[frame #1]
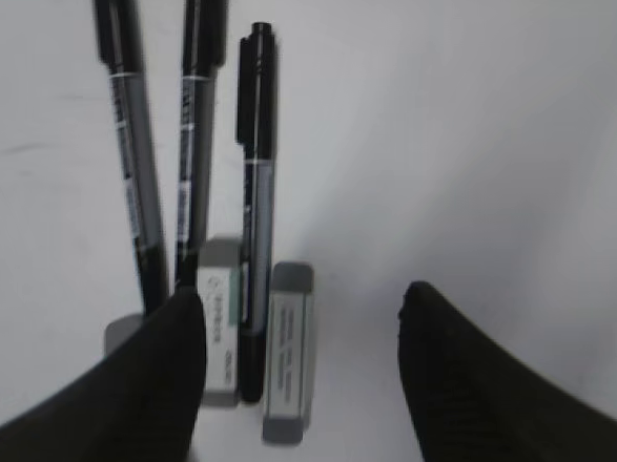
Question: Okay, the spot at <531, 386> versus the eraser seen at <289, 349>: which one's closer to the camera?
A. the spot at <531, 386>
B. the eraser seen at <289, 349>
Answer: A. the spot at <531, 386>

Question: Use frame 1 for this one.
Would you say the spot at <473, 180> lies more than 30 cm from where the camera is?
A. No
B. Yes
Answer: A. No

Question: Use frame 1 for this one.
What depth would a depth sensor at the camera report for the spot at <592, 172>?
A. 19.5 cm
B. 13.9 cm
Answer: A. 19.5 cm

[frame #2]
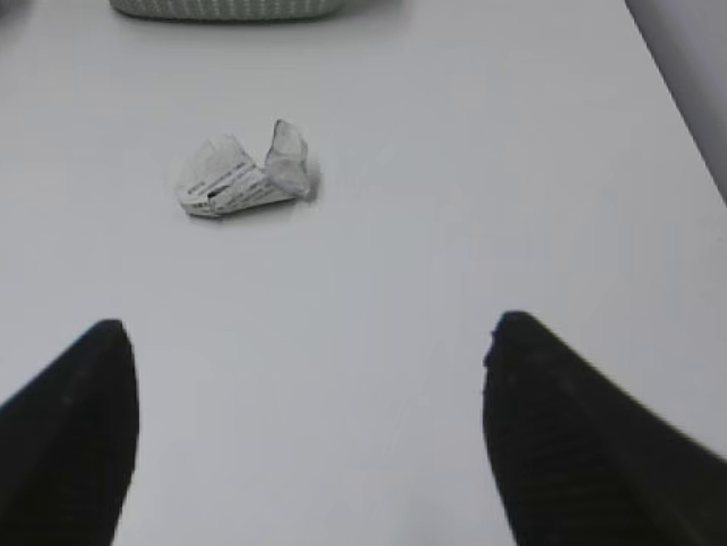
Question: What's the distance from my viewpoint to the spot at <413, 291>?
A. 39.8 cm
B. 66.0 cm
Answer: A. 39.8 cm

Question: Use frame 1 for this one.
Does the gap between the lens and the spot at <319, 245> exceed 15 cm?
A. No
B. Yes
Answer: B. Yes

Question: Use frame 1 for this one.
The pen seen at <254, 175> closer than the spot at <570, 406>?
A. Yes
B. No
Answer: B. No

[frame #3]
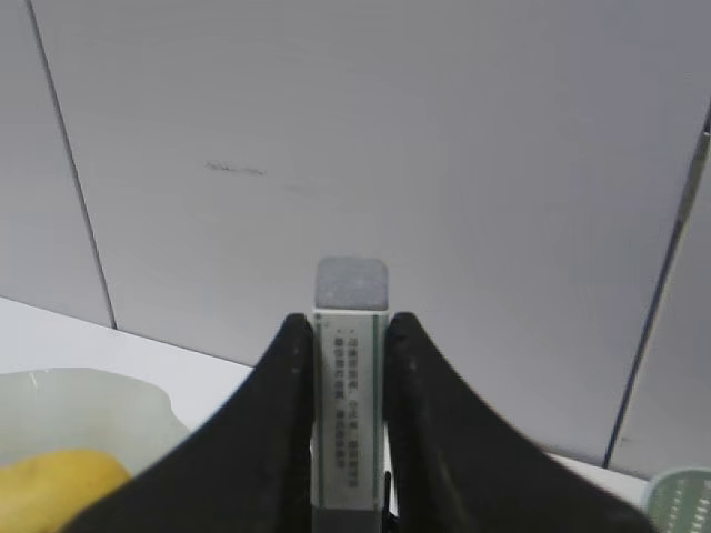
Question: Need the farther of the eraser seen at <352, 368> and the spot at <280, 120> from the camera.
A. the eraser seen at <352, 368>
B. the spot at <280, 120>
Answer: B. the spot at <280, 120>

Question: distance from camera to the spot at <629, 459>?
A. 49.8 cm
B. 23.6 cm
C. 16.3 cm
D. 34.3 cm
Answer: D. 34.3 cm

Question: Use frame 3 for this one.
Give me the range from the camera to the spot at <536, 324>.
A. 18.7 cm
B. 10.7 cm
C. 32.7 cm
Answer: C. 32.7 cm

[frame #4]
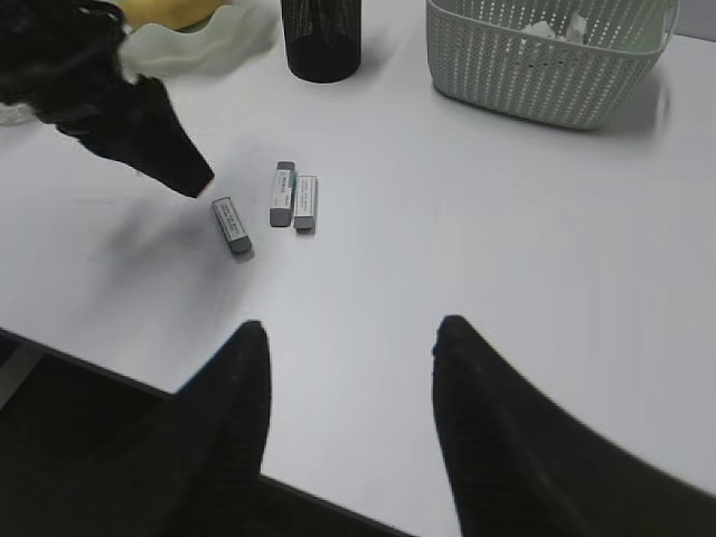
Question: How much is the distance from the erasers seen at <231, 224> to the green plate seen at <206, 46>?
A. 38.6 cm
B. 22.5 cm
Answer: B. 22.5 cm

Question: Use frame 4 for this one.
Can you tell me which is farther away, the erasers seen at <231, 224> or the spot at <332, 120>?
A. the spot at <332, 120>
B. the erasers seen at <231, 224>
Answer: A. the spot at <332, 120>

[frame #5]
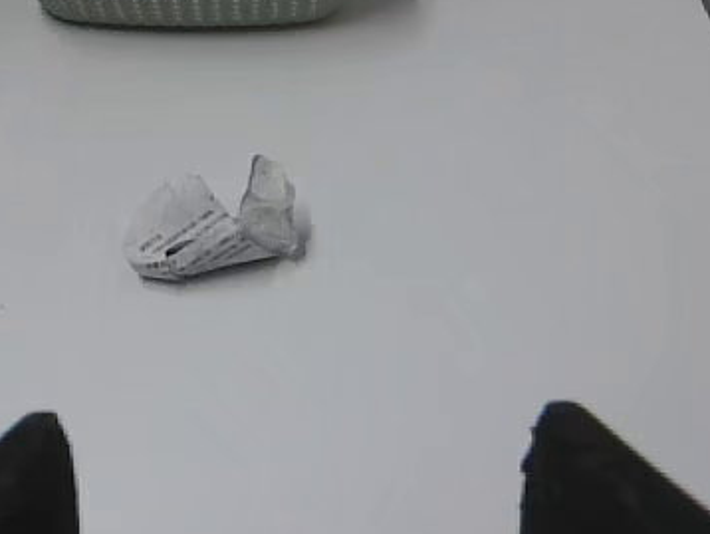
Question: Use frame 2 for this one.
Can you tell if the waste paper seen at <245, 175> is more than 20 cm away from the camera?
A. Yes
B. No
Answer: A. Yes

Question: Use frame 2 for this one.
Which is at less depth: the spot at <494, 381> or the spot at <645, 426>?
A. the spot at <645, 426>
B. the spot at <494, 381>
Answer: A. the spot at <645, 426>

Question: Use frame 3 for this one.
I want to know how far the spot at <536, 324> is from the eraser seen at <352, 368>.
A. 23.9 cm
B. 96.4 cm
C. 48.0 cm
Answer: A. 23.9 cm

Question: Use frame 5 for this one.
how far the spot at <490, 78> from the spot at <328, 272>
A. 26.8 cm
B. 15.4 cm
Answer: B. 15.4 cm

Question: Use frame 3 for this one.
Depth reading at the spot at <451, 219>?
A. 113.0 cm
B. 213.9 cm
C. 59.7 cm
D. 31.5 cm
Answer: D. 31.5 cm

